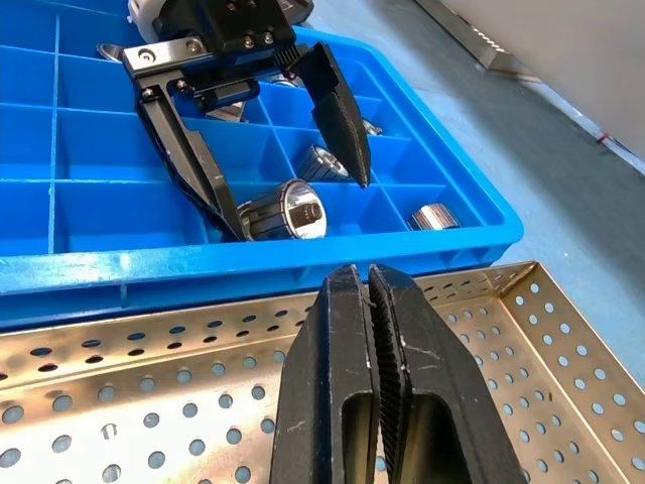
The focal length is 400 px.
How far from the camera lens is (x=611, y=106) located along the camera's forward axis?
0.51 meters

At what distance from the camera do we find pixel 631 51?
0.48m

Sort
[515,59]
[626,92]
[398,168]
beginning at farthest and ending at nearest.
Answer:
1. [515,59]
2. [626,92]
3. [398,168]

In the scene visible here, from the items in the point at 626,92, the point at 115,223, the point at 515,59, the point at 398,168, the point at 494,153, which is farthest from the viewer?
the point at 515,59

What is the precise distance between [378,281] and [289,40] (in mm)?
152

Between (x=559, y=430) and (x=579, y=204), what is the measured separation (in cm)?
26.7

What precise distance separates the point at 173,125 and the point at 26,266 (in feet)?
0.26

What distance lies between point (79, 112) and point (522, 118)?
19.74 inches

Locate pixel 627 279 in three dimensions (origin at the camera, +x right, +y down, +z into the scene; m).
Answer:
(0.262, 0.031, 0.329)

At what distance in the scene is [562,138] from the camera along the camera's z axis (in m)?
0.50

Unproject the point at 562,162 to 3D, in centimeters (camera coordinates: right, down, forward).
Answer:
(28.4, -9.2, 45.0)

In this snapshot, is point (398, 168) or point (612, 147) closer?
point (398, 168)

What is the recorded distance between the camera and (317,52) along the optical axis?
20.2 centimetres

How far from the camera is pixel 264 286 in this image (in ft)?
0.53

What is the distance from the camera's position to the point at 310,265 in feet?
0.52

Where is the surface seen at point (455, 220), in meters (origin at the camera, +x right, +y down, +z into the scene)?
(0.085, -0.014, 0.244)

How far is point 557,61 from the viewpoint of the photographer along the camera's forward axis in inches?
21.83

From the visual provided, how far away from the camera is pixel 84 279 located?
11.9 centimetres

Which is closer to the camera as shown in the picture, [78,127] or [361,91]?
[78,127]

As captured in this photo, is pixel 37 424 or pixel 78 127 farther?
pixel 78 127

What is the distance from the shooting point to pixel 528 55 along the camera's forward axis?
0.58m

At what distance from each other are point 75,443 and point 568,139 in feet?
1.94

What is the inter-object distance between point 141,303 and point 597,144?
2.015ft
